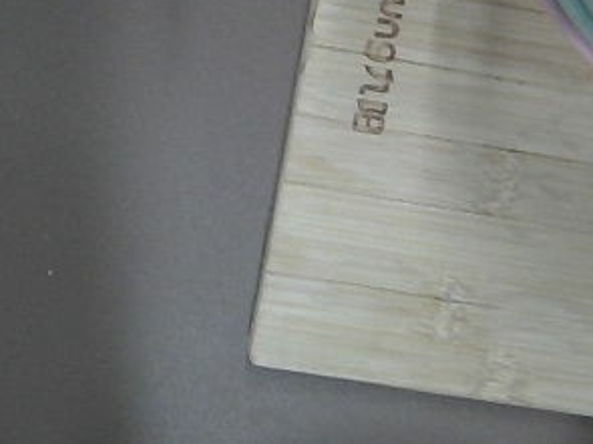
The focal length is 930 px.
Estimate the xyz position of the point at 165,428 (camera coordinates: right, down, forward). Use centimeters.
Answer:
(-4.6, 7.3, 33.5)

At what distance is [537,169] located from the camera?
0.304 m

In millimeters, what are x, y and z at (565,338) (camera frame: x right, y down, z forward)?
(91, 39, 321)

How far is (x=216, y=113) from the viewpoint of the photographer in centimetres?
30.5

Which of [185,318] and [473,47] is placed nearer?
[473,47]

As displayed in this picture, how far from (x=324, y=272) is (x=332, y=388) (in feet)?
0.159

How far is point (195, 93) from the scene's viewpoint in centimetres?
30.3

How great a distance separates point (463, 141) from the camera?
30.0cm

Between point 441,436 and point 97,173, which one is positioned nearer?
point 97,173

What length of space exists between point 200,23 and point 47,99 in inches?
2.21

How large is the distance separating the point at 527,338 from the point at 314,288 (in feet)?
0.244

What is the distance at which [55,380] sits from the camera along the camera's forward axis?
32.8cm

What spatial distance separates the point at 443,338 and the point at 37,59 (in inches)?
6.44

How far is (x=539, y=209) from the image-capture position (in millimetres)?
308

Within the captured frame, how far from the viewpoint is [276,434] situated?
0.338 meters

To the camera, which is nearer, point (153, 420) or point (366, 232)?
point (366, 232)

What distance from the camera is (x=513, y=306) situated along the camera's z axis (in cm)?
31.7

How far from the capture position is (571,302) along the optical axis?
0.317m

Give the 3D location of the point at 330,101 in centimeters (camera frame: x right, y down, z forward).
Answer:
(1.1, -3.9, 29.5)

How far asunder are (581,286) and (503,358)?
1.41 inches

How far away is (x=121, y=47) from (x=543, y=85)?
5.38 inches
